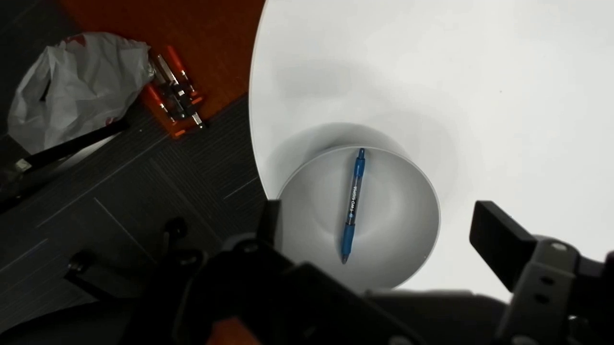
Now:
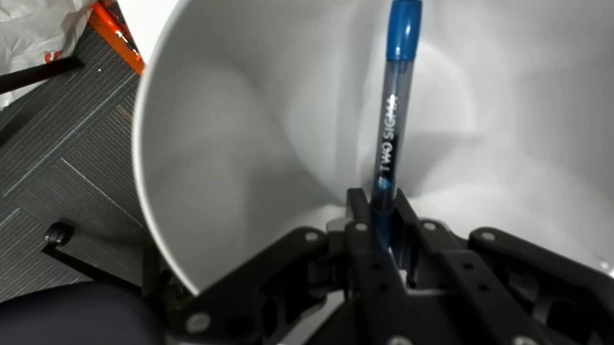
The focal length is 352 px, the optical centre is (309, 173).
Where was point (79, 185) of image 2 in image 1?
[105, 221]
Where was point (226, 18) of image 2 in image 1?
[305, 169]
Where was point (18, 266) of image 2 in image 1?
[34, 292]
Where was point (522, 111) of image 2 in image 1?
[404, 198]
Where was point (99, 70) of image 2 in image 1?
[140, 130]
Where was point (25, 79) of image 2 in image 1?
[94, 138]
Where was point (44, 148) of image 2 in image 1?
[81, 188]
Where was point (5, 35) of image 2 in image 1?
[87, 107]
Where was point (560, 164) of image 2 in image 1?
[416, 219]
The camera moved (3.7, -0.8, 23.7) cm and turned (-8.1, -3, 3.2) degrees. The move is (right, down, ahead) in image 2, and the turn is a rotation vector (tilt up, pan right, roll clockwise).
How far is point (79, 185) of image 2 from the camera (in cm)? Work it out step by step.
In image 1: (105, 221)
Lens distortion: small
Without the rotation = (105, 221) rotated by (8.1, 3, -3.2) degrees = (132, 181)
Parallax in x = 132 - 79 = 53 px
Pixels from centre = 132 - 309 = -177 px
Depth = (focal length × move right - pixels from centre × move ahead) / parallax = (352 × 3.7 - (-177) × 23.7) / 53 = (1302.4 - (-4194.9)) / 53 = 5497.3 / 53 = 103.7 cm
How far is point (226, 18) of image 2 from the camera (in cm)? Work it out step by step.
In image 1: (305, 169)
Lens distortion: small
Without the rotation = (305, 169) rotated by (8.1, 3, -3.2) degrees = (322, 119)
Parallax in y = 119 - 18 = 101 px
Pixels from centre = 119 - 173 = -54 px
Depth = (focal length × move down - pixels from centre × move ahead) / parallax = (352 × (-0.8) - (-54) × 23.7) / 101 = (-281.6 - (-1279.8)) / 101 = 998.2 / 101 = 9.9 cm
